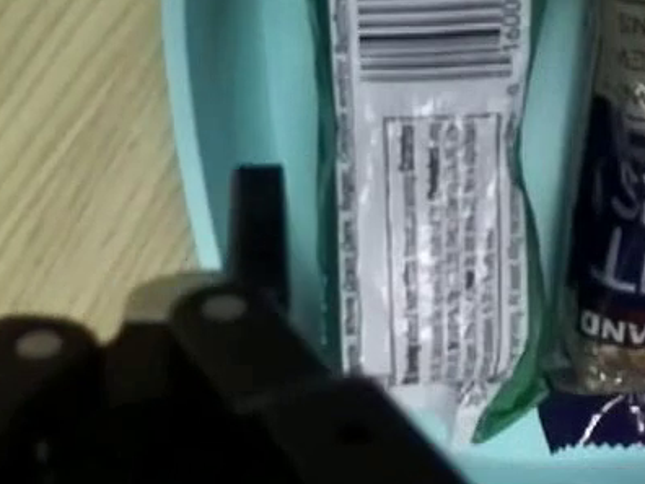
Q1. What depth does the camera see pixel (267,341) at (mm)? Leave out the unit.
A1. 117

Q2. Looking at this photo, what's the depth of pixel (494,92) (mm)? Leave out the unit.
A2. 194

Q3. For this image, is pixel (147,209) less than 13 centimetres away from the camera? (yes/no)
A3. No.

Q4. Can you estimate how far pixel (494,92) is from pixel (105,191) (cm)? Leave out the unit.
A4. 8.2

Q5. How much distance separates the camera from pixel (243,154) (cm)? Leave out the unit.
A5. 21.9

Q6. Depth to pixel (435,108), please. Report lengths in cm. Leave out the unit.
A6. 19.5

